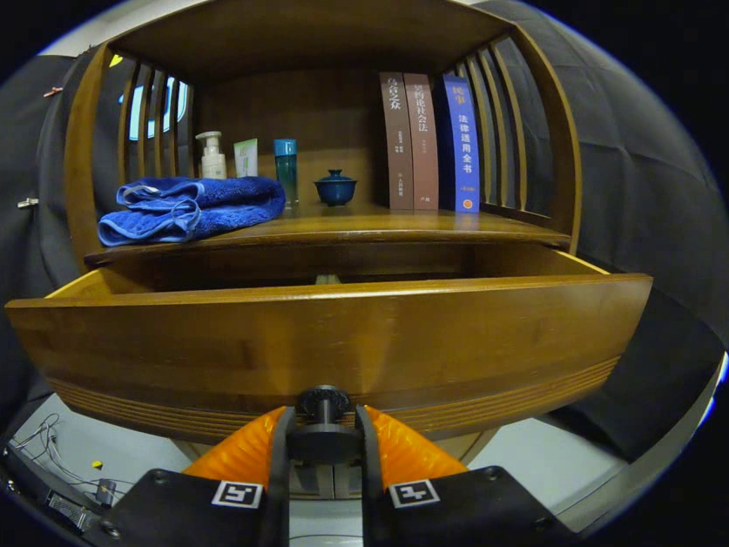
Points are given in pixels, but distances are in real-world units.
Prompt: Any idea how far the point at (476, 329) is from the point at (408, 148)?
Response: 34 cm

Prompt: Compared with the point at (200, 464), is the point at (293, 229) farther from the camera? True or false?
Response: True

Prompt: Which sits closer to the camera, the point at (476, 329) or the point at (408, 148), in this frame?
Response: The point at (476, 329)

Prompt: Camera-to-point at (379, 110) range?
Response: 49 cm

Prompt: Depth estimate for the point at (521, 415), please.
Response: 15 cm

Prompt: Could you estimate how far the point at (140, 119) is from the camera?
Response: 26 cm

